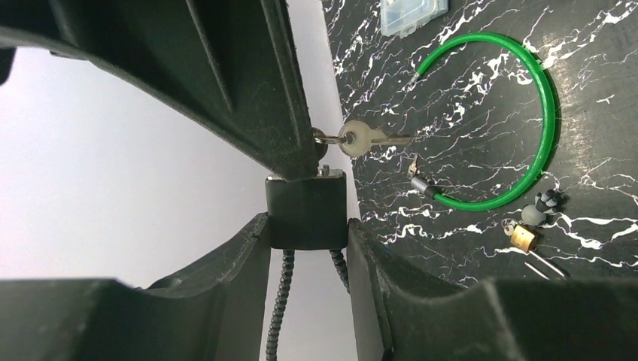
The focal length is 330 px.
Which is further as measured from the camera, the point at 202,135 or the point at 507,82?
the point at 202,135

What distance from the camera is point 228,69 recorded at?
9.6 centimetres

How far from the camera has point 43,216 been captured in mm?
631

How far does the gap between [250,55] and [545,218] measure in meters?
0.453

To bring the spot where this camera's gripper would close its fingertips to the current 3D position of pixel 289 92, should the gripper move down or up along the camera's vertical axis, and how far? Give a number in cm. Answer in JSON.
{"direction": "up", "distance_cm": 4.5}

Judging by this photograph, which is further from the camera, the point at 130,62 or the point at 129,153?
the point at 129,153

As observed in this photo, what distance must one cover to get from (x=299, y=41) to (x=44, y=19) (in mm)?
924

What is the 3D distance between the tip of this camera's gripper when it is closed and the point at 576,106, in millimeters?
390

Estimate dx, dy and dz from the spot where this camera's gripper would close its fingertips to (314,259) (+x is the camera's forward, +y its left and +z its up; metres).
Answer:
(0.663, -0.007, -0.173)

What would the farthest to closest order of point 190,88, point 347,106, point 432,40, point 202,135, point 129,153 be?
point 347,106 → point 202,135 → point 129,153 → point 432,40 → point 190,88

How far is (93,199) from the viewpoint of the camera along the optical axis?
2.188 ft

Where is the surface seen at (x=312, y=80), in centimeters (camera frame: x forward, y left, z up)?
(91.7, 0.2, 29.1)

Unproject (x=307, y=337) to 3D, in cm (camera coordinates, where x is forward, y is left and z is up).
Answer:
(76.7, 1.4, -36.4)

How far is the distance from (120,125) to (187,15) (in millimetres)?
737

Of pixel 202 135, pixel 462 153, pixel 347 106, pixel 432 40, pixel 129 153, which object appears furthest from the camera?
pixel 347 106

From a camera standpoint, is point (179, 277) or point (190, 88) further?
point (190, 88)

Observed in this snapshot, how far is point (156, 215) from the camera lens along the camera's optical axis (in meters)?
0.703

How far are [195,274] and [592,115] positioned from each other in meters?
0.448

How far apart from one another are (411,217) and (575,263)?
301mm

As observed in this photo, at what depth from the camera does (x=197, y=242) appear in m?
0.722

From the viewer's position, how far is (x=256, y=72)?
9.6cm

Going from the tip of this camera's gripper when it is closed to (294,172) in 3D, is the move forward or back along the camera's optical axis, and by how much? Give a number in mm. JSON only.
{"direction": "back", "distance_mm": 38}

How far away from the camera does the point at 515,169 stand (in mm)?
445

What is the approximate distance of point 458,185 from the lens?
1.769 feet

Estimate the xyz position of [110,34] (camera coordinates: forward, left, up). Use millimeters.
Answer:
(93, 59, 43)

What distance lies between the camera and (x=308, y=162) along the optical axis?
0.108 m

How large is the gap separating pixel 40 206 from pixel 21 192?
42 millimetres
